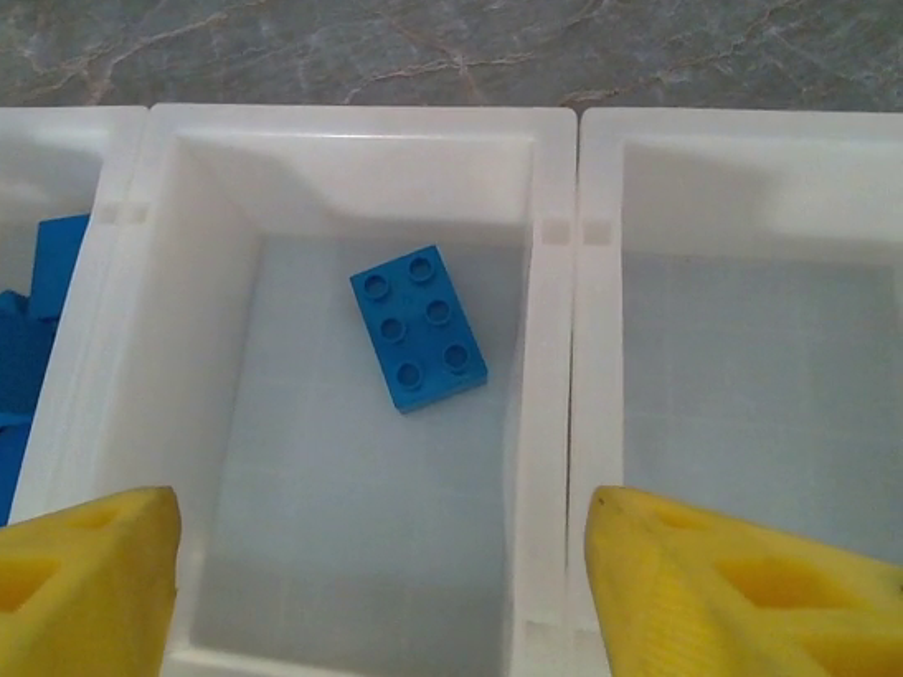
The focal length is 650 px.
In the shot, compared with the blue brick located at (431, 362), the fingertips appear lower.
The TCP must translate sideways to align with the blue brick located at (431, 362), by 1.6 centimetres right.
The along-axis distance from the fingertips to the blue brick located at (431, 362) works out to 10.7 centimetres.
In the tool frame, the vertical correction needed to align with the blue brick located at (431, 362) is 4.4 centimetres down.
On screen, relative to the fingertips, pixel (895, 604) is lower.
